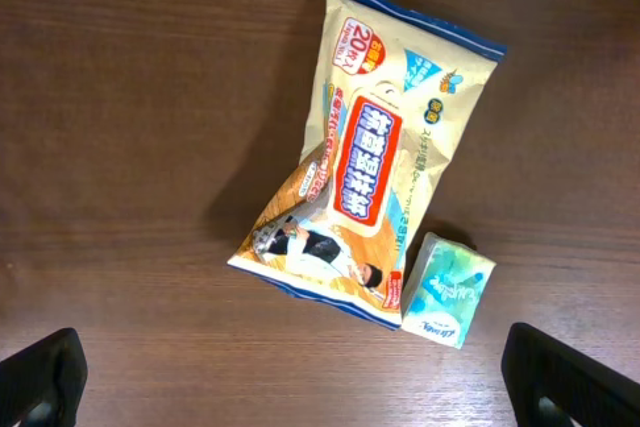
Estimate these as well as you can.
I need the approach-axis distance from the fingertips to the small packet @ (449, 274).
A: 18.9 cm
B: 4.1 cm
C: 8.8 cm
A

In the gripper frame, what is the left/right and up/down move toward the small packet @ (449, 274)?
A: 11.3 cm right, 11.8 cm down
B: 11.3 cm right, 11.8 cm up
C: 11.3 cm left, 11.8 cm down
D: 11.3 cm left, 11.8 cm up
A

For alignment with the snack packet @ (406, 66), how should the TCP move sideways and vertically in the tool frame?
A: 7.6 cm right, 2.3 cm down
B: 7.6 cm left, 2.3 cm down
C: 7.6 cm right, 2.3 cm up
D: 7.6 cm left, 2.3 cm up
C

